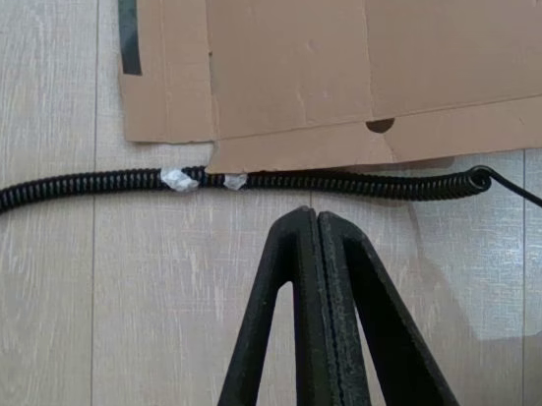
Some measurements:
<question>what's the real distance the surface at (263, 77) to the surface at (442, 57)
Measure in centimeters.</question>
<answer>~16.1 centimeters</answer>
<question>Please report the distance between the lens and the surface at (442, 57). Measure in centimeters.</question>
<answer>~55.2 centimeters</answer>
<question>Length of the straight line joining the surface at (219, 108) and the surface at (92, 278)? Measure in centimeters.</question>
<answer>~20.2 centimeters</answer>
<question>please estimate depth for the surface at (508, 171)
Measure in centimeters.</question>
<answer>~62.3 centimeters</answer>
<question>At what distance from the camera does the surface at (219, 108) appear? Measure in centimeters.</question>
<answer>~61.9 centimeters</answer>
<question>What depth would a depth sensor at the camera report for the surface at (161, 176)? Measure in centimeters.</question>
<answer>~59.2 centimeters</answer>
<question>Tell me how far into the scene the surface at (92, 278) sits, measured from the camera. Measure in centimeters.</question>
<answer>~60.3 centimeters</answer>
